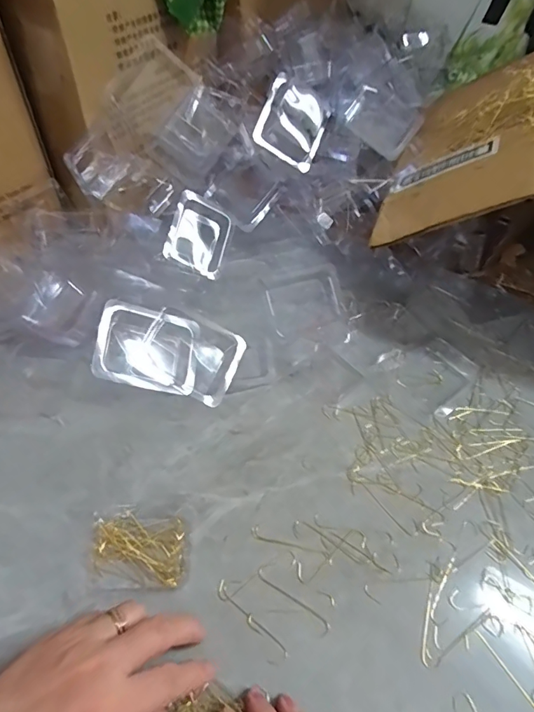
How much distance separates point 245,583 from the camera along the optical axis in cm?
32.9

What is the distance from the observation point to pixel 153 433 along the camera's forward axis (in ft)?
1.345

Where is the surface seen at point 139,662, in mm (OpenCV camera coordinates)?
(-72, 174, 251)

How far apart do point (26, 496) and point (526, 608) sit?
1.312 ft

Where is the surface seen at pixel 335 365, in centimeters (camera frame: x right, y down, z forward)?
(7.4, 1.0, 47.6)

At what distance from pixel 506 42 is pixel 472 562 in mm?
699

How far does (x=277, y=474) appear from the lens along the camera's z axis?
389 millimetres

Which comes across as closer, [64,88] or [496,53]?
[64,88]

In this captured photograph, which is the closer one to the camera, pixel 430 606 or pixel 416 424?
pixel 430 606

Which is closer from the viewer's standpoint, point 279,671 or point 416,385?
point 279,671

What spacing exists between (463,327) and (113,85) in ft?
1.564

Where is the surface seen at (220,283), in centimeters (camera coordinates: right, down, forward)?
(-5.5, -8.6, 52.2)

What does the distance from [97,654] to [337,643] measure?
0.523 feet

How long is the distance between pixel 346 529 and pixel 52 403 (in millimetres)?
292

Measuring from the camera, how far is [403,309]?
0.535m

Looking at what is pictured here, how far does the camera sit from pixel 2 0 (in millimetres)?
424

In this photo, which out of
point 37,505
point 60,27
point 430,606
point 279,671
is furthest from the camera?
point 60,27

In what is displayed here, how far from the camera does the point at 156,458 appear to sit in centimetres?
39.3

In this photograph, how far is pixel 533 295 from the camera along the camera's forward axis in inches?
22.63

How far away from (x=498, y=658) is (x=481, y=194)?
381 millimetres

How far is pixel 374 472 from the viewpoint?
15.46 inches

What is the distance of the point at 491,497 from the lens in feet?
1.269

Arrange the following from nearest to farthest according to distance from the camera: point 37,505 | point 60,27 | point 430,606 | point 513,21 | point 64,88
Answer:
1. point 430,606
2. point 37,505
3. point 60,27
4. point 64,88
5. point 513,21
